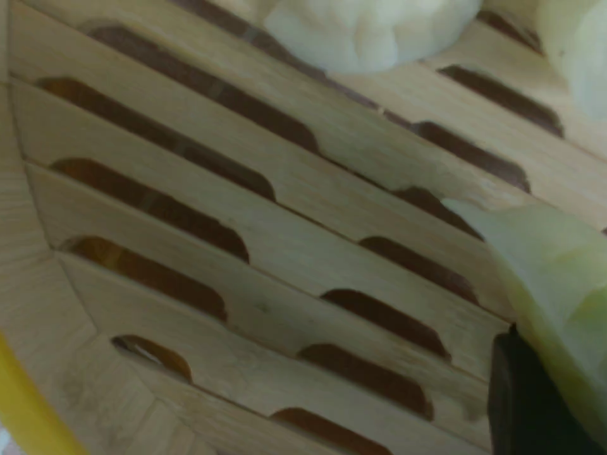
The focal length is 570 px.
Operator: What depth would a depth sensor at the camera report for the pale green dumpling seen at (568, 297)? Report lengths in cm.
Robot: roughly 10.1cm
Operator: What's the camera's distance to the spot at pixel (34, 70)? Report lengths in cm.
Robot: roughly 11.6cm
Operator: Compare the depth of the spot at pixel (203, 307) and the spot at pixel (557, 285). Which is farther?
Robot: the spot at pixel (203, 307)
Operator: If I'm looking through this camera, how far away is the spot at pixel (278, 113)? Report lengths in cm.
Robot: roughly 11.6cm
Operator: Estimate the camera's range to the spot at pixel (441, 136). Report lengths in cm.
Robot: roughly 11.4cm
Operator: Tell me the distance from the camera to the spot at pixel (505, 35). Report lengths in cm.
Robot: roughly 10.9cm
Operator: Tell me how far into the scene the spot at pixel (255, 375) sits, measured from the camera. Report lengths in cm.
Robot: roughly 12.7cm
